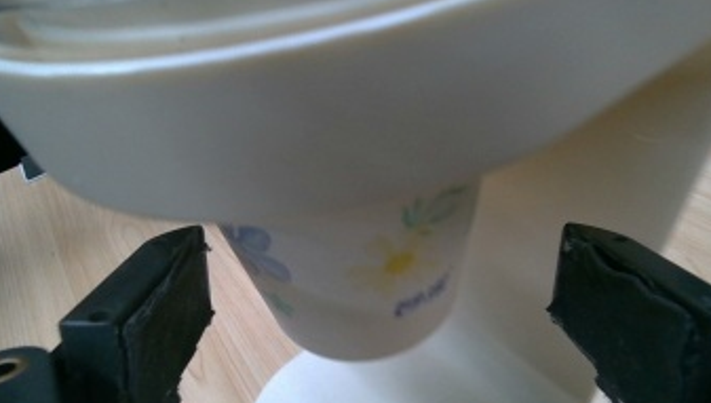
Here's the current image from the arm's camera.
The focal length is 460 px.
(1) Compute the depth of the paper cup seen at column 359, row 269 in camera coordinates.
1: 8.3 cm 2: 2.2 cm 3: 1.2 cm 4: 4.3 cm
Solution: 1: 8.3 cm
(2) dist the paper cup seen at column 359, row 269 to point column 171, row 224?
1: 15.7 cm 2: 26.5 cm
Solution: 2: 26.5 cm
(3) What depth would a depth sensor at the camera report for point column 114, row 338?
1: 6.0 cm 2: 2.9 cm
Solution: 1: 6.0 cm
(4) Identify whichever of point column 171, row 224 and point column 596, row 266 lies farther from the camera.
1: point column 596, row 266 2: point column 171, row 224
Solution: 2: point column 171, row 224
(5) Say the depth of point column 62, row 254.
1: 20.9 cm 2: 30.8 cm
Solution: 2: 30.8 cm
